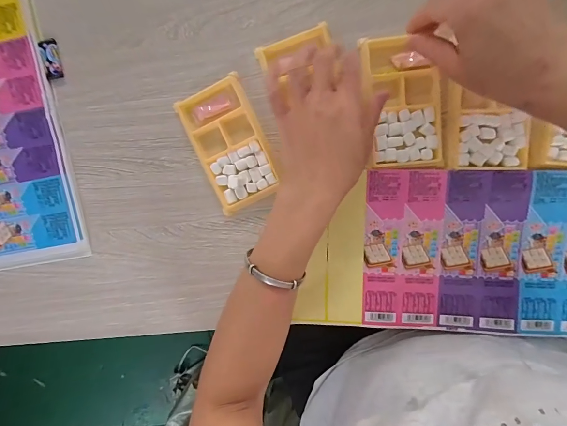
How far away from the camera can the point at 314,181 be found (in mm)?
266

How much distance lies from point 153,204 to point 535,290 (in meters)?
0.428

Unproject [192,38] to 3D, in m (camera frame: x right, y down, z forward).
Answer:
(-0.102, -0.195, 0.356)

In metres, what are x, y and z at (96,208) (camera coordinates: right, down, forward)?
(-0.223, -0.005, 0.381)

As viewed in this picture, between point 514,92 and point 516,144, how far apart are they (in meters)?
0.107

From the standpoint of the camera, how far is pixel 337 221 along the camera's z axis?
350 mm

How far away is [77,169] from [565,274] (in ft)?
1.817

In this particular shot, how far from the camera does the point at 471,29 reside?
231 millimetres

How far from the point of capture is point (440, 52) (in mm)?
263

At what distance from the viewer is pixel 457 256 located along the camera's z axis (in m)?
0.337

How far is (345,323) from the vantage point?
36.3 cm

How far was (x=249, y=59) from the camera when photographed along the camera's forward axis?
13.70 inches

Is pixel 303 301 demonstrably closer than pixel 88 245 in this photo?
Yes

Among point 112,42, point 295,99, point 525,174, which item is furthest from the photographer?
point 112,42

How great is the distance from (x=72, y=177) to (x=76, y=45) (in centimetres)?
15.5

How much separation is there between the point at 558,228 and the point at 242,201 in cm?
32.6

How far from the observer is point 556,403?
0.672 feet

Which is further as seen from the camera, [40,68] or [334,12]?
[40,68]

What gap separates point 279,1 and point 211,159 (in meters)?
0.182

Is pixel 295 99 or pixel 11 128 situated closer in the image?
pixel 295 99

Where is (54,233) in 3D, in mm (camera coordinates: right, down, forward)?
(-279, 24, 389)

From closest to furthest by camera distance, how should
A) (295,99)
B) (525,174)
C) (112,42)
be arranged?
(295,99)
(525,174)
(112,42)

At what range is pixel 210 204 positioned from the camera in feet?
1.200
